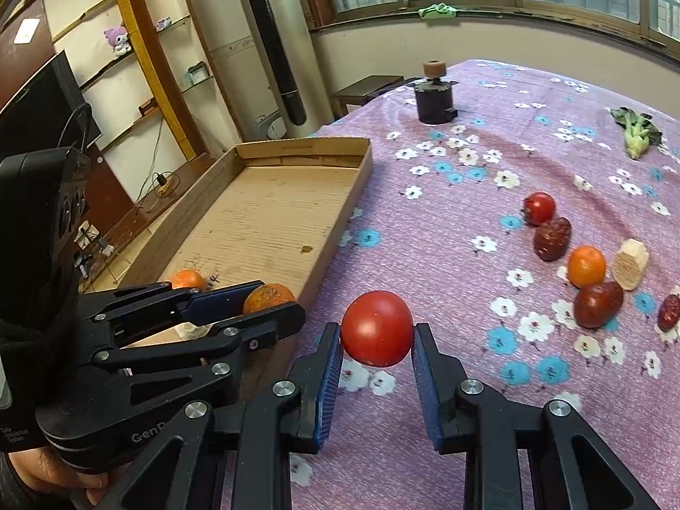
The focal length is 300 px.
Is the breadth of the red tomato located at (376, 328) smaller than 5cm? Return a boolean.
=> true
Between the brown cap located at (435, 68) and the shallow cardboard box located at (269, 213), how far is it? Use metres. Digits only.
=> 0.298
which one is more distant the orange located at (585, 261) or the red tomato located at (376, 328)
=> orange
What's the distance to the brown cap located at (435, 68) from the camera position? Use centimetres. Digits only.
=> 35.5
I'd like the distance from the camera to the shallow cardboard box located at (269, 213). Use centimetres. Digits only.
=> 30.9
